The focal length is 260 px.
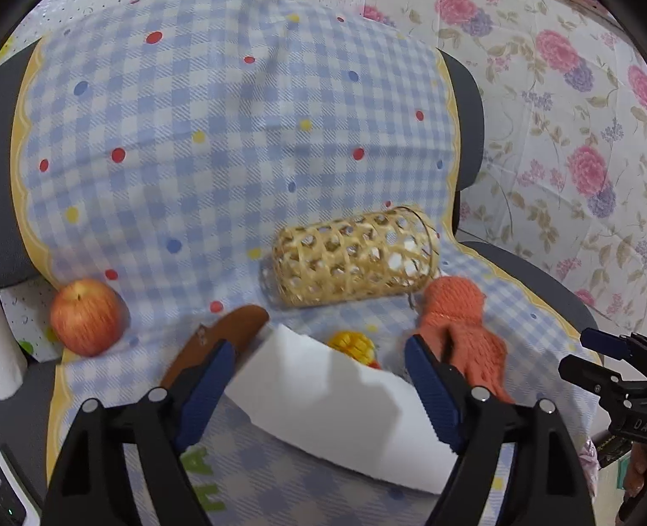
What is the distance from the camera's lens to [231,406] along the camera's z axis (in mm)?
148

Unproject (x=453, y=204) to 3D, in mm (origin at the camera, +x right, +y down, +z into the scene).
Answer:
(239, -110, 428)

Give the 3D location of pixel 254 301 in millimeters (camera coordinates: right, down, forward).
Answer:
(-75, 41, 272)

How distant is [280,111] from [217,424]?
0.265m

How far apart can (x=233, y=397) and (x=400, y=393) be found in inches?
4.23

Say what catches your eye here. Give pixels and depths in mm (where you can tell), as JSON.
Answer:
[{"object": "red apple", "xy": [87, 318]}, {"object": "yellow corn chunk", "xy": [353, 347], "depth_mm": 190}, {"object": "woven bamboo basket", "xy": [353, 260], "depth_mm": 215}]

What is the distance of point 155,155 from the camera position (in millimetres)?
164

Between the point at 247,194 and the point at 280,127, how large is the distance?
0.073 m

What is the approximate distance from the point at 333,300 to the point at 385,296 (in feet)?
0.207

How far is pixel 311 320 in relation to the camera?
0.237 meters

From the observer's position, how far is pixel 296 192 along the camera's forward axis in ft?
0.873

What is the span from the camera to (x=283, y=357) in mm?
162

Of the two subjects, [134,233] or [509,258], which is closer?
[134,233]

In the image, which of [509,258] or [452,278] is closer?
[452,278]

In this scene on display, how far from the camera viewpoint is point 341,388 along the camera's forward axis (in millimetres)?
153

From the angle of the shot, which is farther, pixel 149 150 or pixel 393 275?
pixel 393 275

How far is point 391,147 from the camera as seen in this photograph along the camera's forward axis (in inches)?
11.82

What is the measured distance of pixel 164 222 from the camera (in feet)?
0.643
